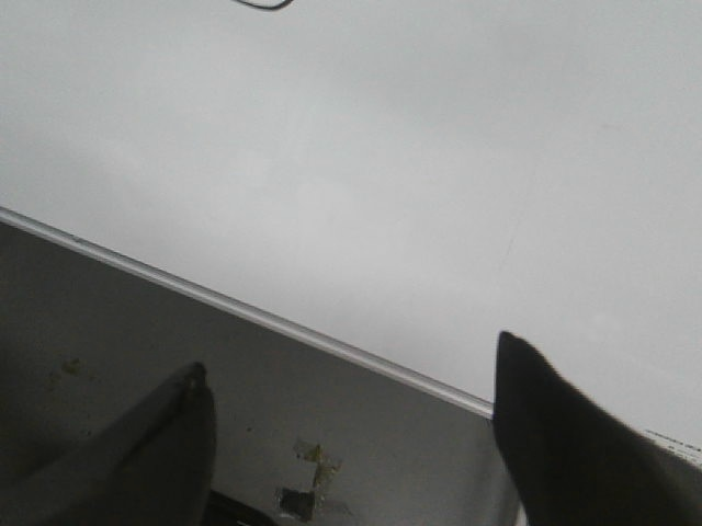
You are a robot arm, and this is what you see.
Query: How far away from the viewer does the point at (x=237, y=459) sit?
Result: Approximately 109.4 cm.
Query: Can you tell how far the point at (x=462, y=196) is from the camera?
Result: Approximately 35.8 cm.
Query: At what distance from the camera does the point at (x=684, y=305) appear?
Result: Approximately 34.9 cm.
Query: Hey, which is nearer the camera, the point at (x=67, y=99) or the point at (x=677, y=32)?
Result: The point at (x=677, y=32).
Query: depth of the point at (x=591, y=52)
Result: Approximately 28.9 cm.
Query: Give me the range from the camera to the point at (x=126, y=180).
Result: Approximately 44.5 cm.
